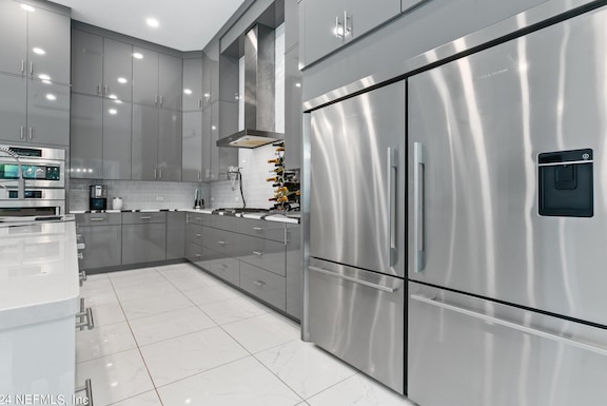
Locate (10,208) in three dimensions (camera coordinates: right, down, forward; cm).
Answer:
(-333, 6, 367)

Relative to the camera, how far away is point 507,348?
121 cm

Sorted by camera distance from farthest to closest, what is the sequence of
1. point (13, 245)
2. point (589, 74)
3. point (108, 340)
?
point (108, 340), point (13, 245), point (589, 74)

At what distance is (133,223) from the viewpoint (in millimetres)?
4474

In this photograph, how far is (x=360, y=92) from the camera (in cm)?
184

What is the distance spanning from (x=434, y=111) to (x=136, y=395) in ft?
6.82

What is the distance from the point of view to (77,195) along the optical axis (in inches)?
181

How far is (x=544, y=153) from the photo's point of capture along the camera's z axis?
3.63ft

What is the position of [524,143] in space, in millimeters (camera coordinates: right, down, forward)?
(823, -221, 1155)

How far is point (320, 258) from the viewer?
2124 mm

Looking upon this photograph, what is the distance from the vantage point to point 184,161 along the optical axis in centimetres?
506

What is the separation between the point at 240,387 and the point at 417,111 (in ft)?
5.67

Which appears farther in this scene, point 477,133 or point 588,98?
point 477,133

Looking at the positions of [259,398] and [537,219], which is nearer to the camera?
[537,219]

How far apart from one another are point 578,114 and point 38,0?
17.5ft

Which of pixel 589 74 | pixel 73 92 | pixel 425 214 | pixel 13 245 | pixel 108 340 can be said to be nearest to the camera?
pixel 589 74

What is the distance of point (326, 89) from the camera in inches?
82.7

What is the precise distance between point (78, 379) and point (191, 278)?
219cm

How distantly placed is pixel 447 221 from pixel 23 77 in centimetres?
480

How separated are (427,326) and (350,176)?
0.89m

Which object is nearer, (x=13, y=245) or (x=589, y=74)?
(x=589, y=74)

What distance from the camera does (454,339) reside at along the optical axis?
4.53ft

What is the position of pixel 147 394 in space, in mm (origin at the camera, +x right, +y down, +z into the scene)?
(-821, 1007, 1710)
